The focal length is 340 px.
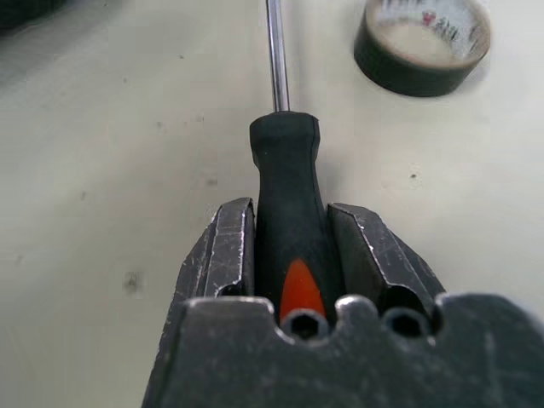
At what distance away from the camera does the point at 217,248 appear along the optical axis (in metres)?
0.071

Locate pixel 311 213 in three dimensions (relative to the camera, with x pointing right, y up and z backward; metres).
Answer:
(0.011, -0.003, -0.092)

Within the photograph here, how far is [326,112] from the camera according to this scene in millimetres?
133

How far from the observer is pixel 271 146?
100mm

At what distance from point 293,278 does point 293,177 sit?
0.031m

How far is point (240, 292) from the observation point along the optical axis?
2.47 inches

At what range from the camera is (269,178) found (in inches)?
3.88

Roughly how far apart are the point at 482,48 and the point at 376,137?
0.054 meters

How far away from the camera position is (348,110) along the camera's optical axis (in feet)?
0.441

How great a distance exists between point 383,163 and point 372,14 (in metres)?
0.064

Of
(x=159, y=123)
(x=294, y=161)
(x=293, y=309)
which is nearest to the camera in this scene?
(x=293, y=309)

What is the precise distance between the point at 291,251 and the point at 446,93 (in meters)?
0.105

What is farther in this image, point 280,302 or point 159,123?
point 159,123

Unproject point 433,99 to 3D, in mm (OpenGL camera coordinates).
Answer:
(67, 44, -140)

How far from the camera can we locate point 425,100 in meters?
0.140

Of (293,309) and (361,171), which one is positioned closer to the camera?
(293,309)

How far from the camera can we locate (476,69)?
0.147 m

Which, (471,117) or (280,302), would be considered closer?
(280,302)

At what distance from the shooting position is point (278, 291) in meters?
0.078

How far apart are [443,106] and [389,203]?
0.175ft

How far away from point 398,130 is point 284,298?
0.293 ft

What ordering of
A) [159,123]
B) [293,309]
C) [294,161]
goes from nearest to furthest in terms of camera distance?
[293,309], [294,161], [159,123]

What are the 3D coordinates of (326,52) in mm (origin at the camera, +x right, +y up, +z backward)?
(24, 66, -146)
